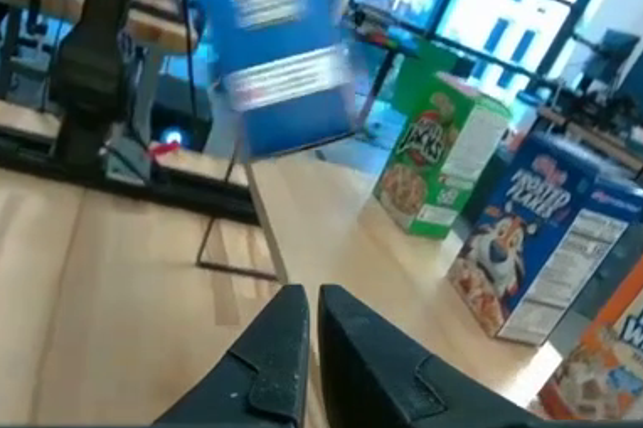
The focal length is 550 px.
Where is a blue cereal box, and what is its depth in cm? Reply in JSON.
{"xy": [568, 201], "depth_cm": 32.0}
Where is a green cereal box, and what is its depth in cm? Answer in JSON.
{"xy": [455, 123], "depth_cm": 42.5}
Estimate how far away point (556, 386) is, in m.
0.301
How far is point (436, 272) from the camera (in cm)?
41.4
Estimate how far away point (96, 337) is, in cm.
43.8
